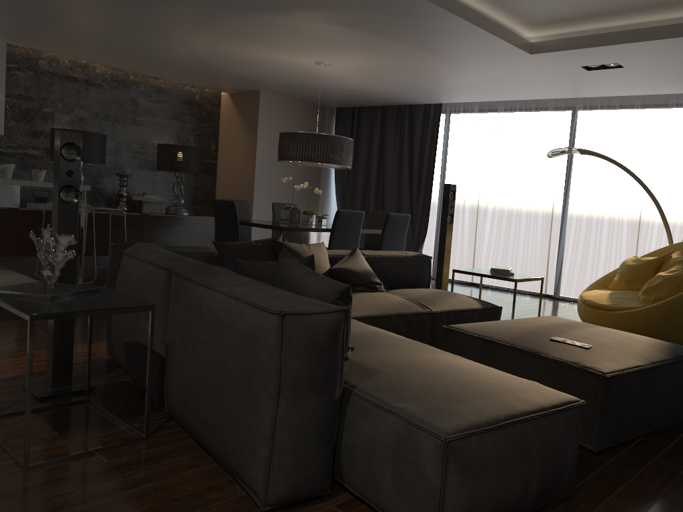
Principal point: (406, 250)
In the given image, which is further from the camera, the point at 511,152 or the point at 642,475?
the point at 511,152

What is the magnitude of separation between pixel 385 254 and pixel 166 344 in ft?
7.19

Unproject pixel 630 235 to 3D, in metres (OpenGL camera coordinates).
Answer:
(2.73, 0.18, -7.13)

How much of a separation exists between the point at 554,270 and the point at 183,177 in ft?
17.7

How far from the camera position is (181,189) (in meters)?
8.15

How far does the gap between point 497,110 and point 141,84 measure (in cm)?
485

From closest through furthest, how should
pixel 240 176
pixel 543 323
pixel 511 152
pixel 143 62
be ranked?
pixel 543 323 → pixel 143 62 → pixel 511 152 → pixel 240 176

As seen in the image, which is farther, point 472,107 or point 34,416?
point 472,107

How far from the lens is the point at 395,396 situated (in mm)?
1994

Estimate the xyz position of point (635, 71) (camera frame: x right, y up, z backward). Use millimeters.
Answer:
(2193, 1702, -5591)

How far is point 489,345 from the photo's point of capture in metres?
3.08

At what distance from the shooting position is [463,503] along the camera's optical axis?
175cm

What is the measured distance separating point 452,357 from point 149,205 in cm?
640

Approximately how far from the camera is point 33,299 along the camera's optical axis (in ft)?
7.50

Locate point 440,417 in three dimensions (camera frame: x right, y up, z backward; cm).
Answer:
(11, -52, -183)

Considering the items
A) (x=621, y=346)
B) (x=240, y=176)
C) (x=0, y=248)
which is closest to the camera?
(x=621, y=346)

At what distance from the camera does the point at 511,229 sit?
26.3 ft

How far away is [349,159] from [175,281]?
153 inches

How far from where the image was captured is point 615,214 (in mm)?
7219

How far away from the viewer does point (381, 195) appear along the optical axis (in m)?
9.09

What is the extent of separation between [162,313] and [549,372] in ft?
6.01

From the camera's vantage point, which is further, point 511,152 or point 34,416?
point 511,152

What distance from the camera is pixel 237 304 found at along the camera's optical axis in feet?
6.92
